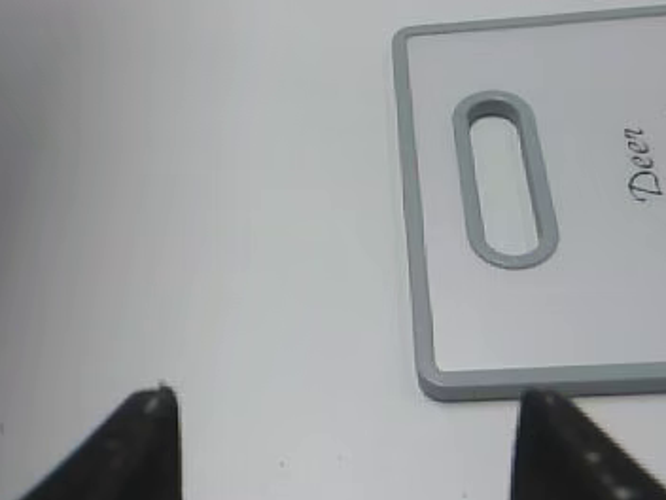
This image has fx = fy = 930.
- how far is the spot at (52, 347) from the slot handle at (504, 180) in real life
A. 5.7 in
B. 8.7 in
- B.
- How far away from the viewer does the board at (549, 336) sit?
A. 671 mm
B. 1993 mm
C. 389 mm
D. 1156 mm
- C.
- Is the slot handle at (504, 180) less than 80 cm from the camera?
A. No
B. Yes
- B.
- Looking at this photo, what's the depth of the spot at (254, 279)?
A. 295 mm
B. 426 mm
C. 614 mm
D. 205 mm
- B.
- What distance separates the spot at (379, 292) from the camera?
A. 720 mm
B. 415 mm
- B.
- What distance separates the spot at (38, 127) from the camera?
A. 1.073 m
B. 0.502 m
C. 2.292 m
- B.
